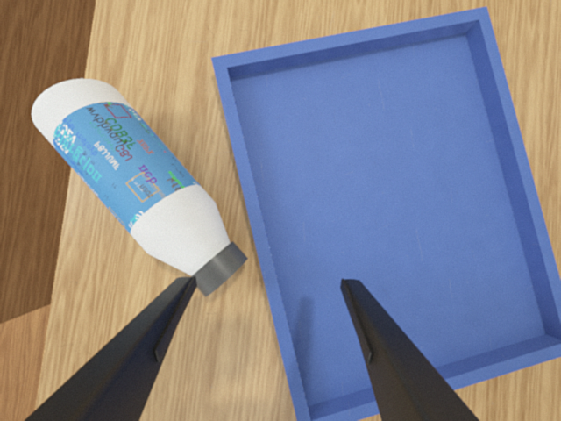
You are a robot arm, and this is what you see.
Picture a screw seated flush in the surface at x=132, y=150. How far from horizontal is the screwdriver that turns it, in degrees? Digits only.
59
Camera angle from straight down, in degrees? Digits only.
4
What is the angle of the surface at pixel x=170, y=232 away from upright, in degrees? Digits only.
70
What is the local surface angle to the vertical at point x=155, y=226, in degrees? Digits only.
81
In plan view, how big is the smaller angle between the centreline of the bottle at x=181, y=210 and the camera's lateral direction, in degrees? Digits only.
49
